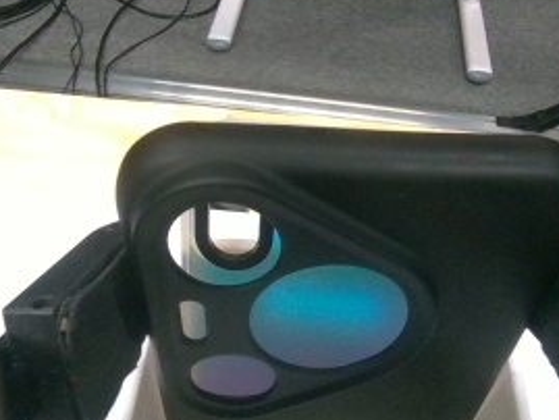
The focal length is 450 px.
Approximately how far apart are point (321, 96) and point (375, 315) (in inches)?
46.91

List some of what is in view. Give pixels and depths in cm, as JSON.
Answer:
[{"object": "black phone case", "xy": [370, 312], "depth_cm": 8.0}]

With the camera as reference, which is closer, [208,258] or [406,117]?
[208,258]

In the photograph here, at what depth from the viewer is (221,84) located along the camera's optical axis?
1.233 meters

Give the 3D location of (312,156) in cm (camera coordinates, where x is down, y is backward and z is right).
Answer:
(-0.8, -6.9, 0.5)

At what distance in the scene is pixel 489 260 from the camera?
0.075 metres

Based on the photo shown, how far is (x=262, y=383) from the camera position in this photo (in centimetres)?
8.8

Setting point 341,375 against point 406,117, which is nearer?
point 341,375

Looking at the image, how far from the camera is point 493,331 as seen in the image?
83 millimetres

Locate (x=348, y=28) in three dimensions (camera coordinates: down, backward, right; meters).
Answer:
(-0.557, -1.386, 0.211)

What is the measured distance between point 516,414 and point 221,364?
6.2 centimetres

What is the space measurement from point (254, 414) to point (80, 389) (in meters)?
0.038

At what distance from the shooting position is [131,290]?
8.3 cm

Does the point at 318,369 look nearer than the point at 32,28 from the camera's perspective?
Yes

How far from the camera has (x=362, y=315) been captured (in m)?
0.080

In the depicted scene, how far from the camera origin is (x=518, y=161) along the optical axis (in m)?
0.069

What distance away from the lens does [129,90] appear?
1.204m
